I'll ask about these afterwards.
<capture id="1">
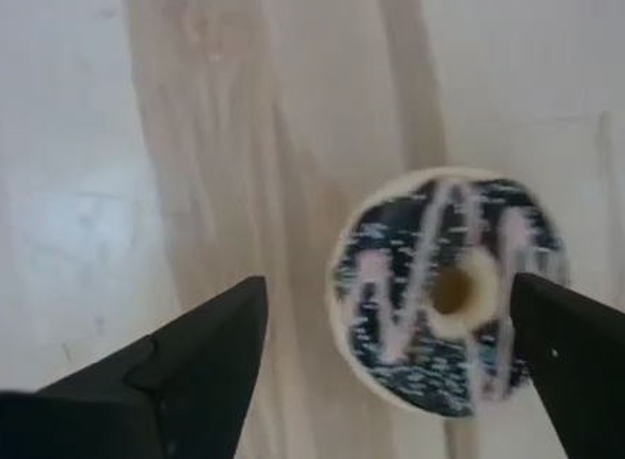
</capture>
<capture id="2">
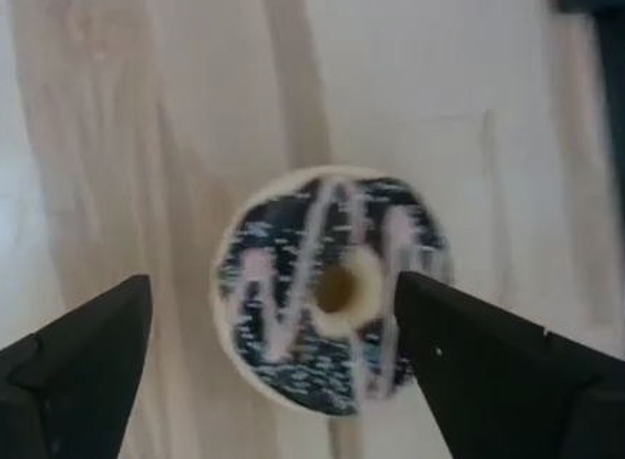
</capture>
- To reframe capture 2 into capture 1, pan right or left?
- left
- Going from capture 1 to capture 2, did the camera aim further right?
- yes
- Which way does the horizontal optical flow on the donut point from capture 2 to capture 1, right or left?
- right
